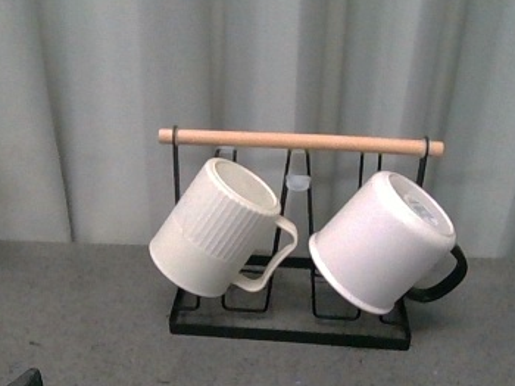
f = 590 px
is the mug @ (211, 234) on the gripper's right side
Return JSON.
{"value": false}

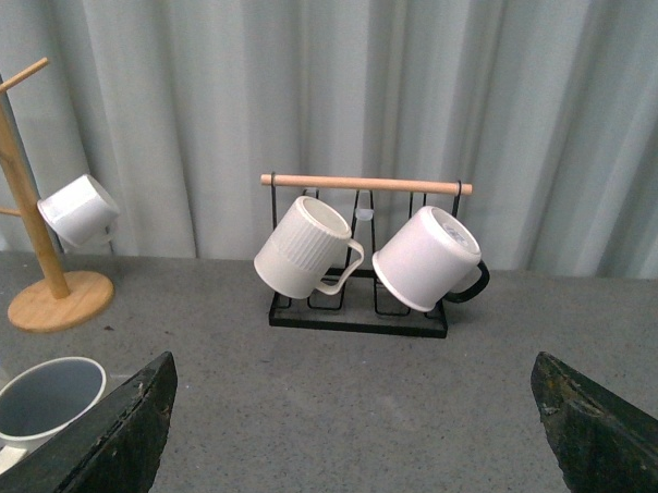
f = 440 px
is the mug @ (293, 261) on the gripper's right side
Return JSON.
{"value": false}

